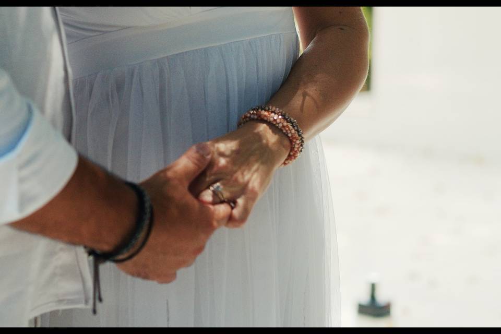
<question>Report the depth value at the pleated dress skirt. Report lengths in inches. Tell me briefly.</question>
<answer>It's roughly 39.4 in from the lens.</answer>
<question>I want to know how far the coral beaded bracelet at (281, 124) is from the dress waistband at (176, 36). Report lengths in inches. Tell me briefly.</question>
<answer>I'd say 5.6 in.</answer>
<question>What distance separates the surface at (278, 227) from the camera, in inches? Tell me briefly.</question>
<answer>Looks like 42.7 in.</answer>
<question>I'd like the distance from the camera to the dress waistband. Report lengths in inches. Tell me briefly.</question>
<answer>I'd estimate 39.0 in.</answer>
